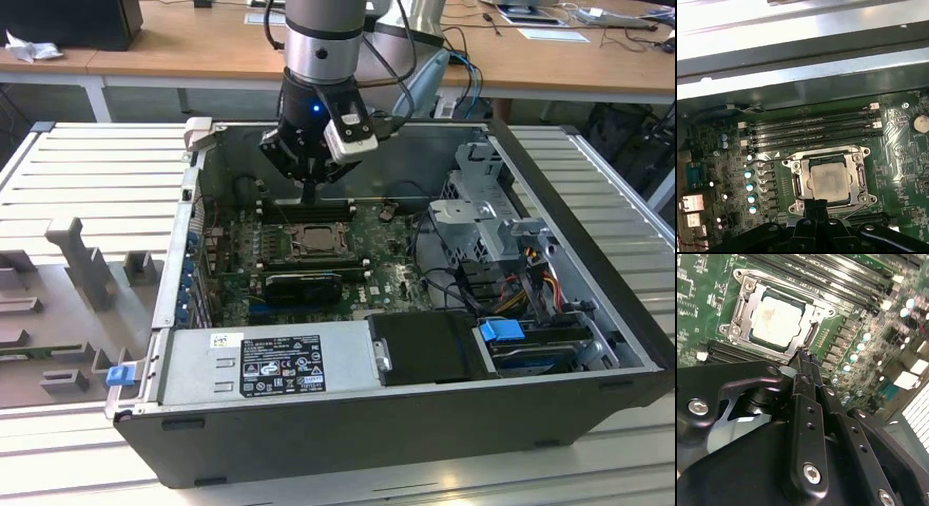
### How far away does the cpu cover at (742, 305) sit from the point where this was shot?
around 0.203 m

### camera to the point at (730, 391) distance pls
around 0.087 m

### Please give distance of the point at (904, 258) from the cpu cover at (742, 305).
around 0.147 m

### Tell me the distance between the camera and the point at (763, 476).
around 0.063 m

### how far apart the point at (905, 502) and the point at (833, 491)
around 0.035 m

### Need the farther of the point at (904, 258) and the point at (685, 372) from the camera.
the point at (904, 258)

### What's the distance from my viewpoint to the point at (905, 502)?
around 0.085 m

